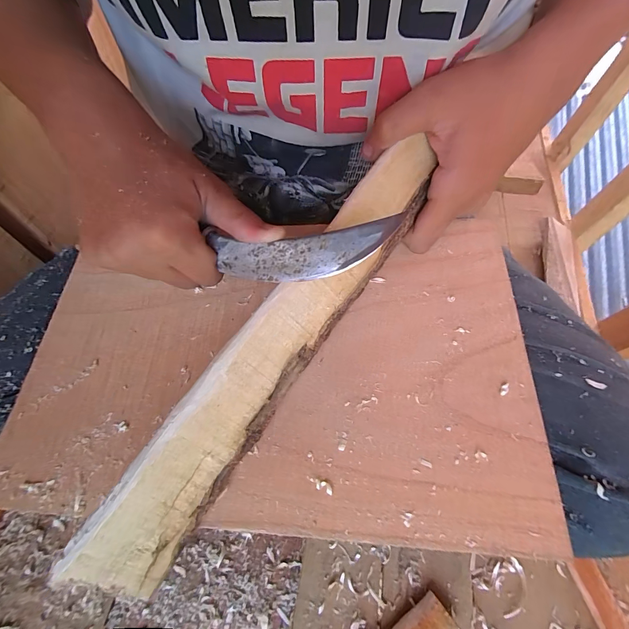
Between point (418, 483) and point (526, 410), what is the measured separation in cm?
7.4

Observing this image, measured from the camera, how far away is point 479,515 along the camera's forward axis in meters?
0.166

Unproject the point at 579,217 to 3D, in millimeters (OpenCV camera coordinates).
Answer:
(429, -158, 534)

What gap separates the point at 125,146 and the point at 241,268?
9.0cm

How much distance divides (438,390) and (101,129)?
0.240 m

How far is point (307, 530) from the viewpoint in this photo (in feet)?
0.563

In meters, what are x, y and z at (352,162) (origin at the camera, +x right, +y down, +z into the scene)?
(0.031, -0.123, 0.266)

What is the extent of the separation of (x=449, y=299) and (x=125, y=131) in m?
0.217

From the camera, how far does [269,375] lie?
0.582 feet

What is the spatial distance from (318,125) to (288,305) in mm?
139

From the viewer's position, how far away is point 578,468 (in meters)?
0.185

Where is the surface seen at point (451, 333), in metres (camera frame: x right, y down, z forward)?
(0.087, 0.012, 0.208)

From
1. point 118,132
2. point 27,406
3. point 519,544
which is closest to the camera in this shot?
point 519,544

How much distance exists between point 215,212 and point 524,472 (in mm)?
218

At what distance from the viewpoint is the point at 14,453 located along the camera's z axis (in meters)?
0.206

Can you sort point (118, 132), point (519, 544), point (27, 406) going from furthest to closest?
1. point (27, 406)
2. point (118, 132)
3. point (519, 544)

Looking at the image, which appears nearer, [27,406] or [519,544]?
[519,544]

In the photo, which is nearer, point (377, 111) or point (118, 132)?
point (118, 132)

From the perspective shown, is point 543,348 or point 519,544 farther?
point 543,348

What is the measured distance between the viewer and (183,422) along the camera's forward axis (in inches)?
6.30

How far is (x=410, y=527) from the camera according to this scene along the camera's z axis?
0.167m

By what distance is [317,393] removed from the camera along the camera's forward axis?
0.202m

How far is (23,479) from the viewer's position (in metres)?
0.199
